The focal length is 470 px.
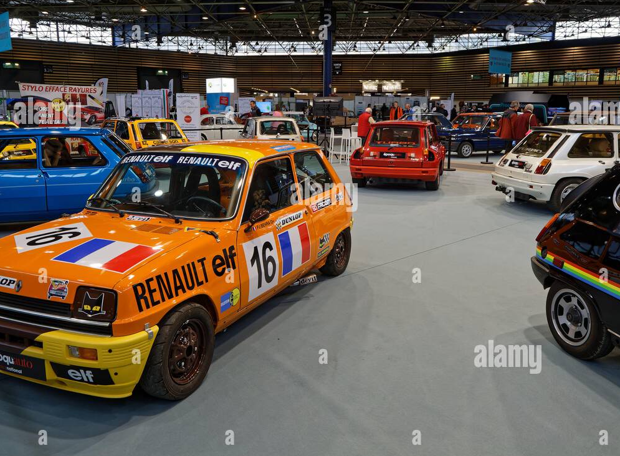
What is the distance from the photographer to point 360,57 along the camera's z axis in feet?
146

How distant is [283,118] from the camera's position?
47.6 feet

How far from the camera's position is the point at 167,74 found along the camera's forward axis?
40281mm

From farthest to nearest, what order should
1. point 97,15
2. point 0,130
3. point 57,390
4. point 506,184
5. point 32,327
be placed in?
point 97,15 > point 506,184 > point 0,130 > point 57,390 > point 32,327

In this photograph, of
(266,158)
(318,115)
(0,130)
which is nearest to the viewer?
(266,158)

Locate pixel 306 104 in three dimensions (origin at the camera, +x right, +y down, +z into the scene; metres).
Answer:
(-0.24, -8.94, 34.17)

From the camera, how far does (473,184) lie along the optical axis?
39.7 ft

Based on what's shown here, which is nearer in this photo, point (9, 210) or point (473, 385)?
point (473, 385)

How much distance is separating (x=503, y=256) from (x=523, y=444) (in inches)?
155

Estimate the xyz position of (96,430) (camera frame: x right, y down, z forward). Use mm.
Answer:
(-1241, 1179, 2801)

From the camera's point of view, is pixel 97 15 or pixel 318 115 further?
pixel 97 15

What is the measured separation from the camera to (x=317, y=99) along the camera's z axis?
25.1 m

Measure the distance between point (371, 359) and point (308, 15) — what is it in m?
34.5

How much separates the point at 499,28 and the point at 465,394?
129 feet

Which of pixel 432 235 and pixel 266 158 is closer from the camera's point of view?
pixel 266 158

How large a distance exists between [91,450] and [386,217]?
21.5ft

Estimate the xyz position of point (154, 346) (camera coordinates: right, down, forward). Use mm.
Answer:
(-911, 692, 2803)

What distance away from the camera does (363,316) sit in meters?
4.42

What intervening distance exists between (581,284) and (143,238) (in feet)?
10.2

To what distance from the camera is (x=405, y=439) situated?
2733mm

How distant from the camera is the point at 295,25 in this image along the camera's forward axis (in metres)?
38.2

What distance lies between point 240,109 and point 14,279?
29.7 metres

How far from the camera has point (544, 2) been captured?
23122mm
